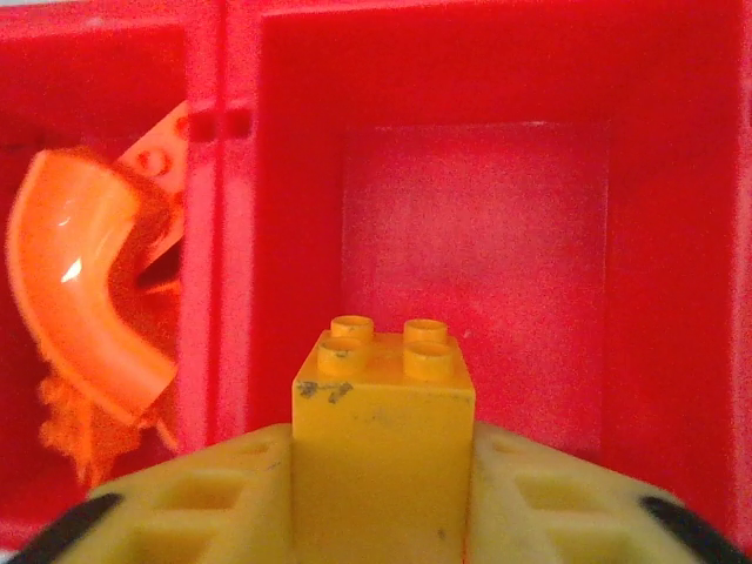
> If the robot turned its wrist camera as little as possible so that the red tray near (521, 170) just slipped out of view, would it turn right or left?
left
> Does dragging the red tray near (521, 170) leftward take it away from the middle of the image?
no
